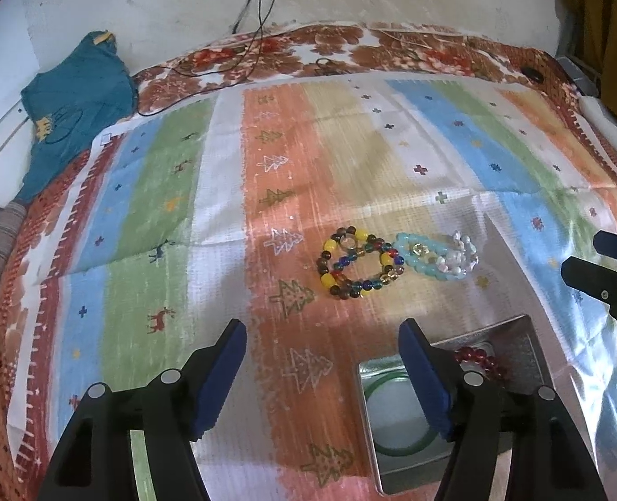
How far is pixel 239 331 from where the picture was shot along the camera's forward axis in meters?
0.112

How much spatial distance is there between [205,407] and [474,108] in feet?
2.127

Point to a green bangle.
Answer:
(400,452)

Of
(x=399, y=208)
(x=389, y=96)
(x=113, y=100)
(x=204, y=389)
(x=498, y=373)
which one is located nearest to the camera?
(x=204, y=389)

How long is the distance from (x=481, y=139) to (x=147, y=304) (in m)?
0.544

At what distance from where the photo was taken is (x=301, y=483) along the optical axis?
15.2 cm

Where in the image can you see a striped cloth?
[147,193]

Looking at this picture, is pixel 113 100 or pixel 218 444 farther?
pixel 113 100

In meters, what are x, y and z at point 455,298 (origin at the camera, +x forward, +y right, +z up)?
(0.235, 0.141, -0.046)

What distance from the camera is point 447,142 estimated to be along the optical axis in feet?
1.203

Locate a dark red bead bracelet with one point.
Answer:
(480, 358)

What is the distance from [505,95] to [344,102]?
1.599ft

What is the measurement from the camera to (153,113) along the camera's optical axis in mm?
521

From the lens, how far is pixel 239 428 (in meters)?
0.179

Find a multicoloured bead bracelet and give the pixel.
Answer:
(360, 265)

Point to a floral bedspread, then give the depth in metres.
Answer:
(361, 46), 0.604 metres

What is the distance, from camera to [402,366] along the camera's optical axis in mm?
201

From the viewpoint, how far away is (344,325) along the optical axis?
0.765 feet

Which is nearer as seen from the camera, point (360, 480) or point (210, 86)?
point (360, 480)

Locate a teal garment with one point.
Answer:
(75, 109)

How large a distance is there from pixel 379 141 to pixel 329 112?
0.118 m

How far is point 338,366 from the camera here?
211mm

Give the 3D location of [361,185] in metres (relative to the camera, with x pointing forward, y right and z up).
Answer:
(0.321, 0.063, 0.078)
